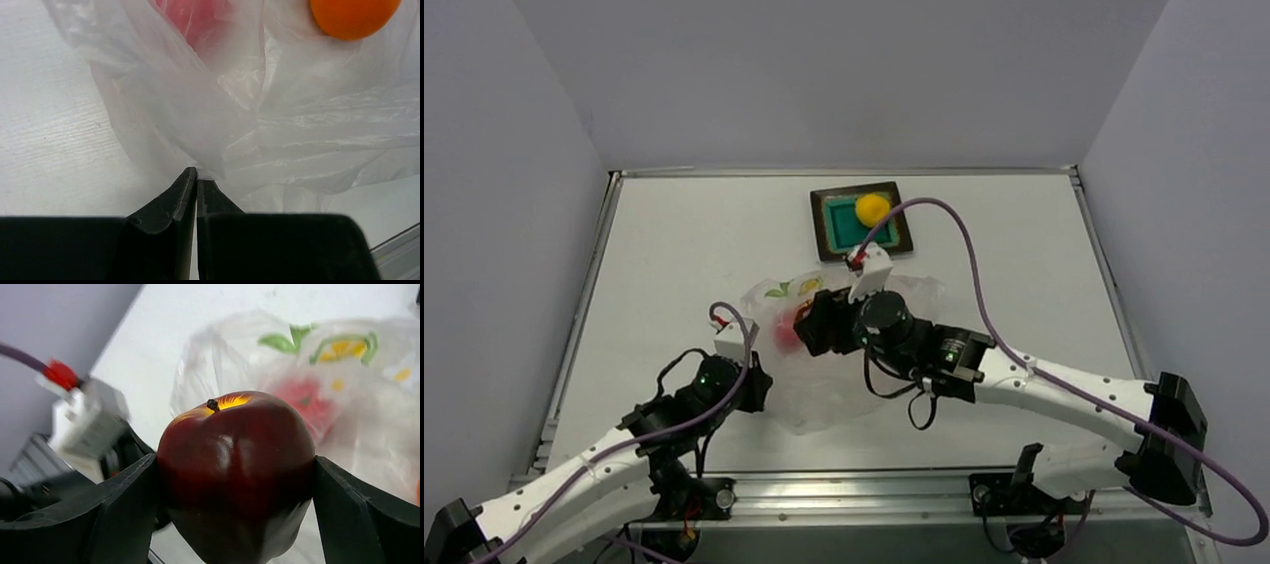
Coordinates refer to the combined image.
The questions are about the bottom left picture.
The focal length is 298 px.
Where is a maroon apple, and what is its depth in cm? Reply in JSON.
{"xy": [239, 444], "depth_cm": 10.9}
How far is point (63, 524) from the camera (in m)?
0.07
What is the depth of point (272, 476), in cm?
11.0
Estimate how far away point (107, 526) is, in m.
0.08
